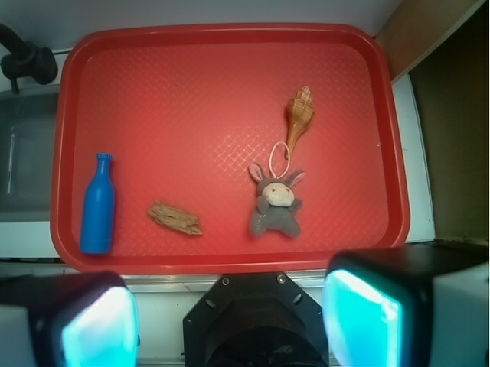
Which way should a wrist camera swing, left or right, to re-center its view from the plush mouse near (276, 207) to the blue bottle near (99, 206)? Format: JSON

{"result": "left"}

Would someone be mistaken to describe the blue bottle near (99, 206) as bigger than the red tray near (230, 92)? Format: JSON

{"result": "yes"}

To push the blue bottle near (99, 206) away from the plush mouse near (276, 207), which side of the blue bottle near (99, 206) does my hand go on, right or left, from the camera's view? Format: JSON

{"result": "right"}

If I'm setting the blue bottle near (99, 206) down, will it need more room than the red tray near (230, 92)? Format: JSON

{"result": "no"}

